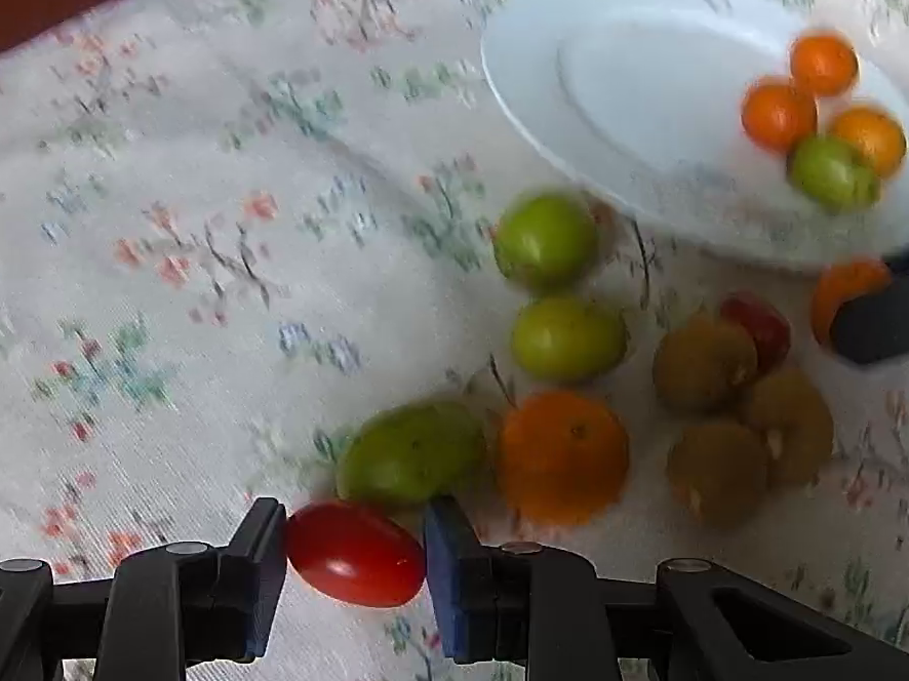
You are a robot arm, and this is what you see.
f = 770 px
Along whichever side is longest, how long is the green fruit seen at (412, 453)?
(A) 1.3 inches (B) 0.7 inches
(A)
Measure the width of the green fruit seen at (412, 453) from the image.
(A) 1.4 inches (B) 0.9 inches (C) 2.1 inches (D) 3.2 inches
(B)
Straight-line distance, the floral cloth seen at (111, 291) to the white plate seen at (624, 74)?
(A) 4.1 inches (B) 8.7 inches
(B)
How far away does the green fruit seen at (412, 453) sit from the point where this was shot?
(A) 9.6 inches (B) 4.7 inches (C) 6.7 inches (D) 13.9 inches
(C)
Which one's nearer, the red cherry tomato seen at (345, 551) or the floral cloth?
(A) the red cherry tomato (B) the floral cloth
(A)
